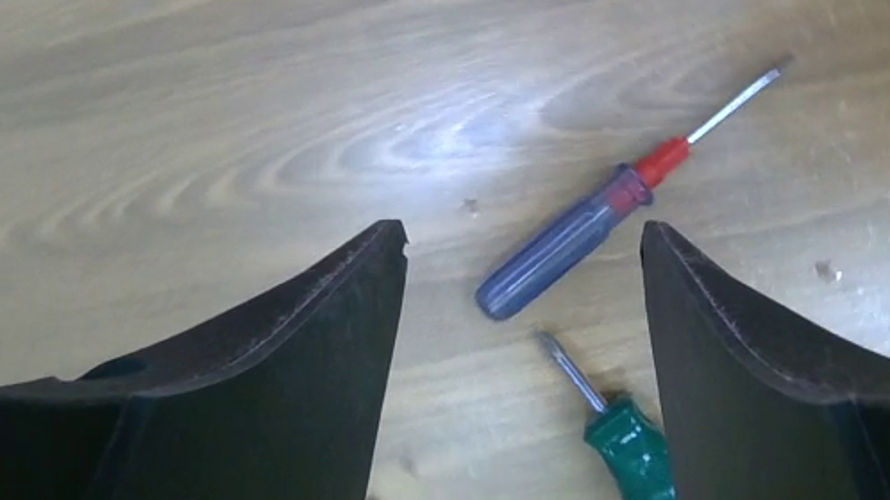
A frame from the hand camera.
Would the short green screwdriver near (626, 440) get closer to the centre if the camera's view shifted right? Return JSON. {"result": "yes"}
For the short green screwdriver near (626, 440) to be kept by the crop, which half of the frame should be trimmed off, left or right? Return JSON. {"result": "left"}
